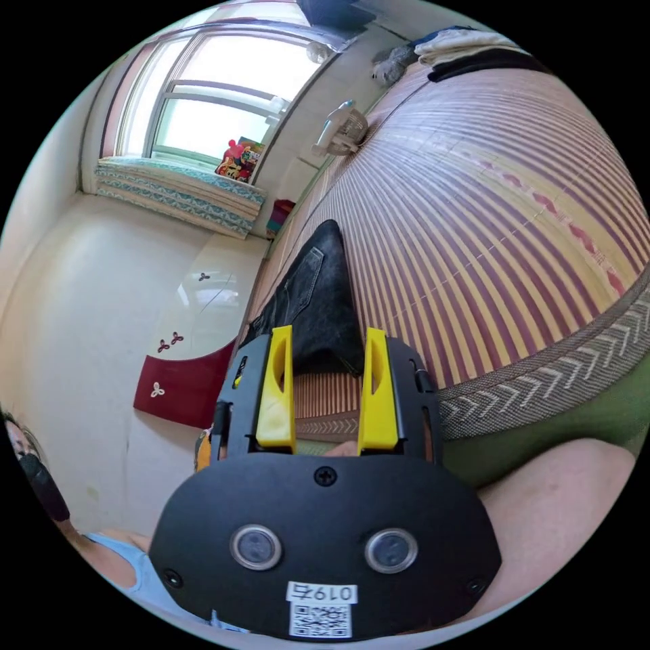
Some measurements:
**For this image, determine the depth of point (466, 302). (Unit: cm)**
around 15.6 cm

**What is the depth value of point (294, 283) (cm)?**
around 49.4 cm

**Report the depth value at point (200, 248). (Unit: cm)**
around 209.7 cm

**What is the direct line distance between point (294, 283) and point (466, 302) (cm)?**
around 41.8 cm

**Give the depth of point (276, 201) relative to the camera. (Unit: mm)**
around 2069 mm

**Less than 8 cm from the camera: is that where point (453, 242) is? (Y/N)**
N

